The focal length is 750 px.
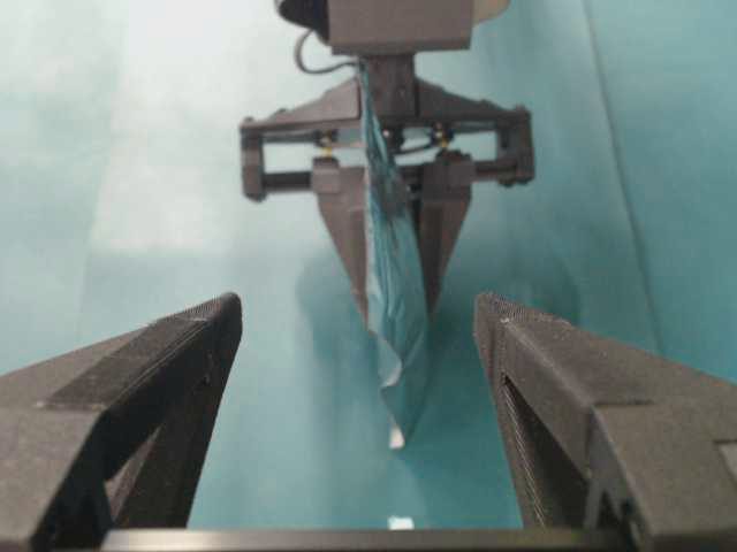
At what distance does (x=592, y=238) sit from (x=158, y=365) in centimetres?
39.0

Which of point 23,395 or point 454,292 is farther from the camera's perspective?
point 454,292

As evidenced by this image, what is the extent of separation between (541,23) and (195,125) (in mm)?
254

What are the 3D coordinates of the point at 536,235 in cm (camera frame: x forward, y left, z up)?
(45.4, -10.5, 3.1)

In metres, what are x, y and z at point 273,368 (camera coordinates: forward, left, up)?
(0.417, 0.050, -0.046)

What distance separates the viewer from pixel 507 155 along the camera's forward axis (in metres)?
0.40

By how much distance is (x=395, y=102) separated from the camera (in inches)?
14.56

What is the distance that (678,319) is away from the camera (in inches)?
16.89

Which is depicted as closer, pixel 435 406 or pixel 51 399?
pixel 51 399

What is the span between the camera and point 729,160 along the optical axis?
479 millimetres

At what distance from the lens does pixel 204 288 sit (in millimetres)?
439

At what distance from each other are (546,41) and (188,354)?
0.47 meters

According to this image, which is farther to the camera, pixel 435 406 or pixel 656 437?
pixel 435 406

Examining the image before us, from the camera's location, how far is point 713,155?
1.577 feet

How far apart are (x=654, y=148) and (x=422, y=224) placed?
0.19m

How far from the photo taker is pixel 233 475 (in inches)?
15.37

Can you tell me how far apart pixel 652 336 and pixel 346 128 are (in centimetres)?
20.9

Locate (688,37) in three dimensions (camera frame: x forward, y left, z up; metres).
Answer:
(0.527, -0.229, 0.176)

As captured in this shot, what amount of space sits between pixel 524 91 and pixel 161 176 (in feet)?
0.81

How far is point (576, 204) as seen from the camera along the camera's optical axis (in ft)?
1.52

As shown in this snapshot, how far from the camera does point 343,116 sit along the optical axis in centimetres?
36.8
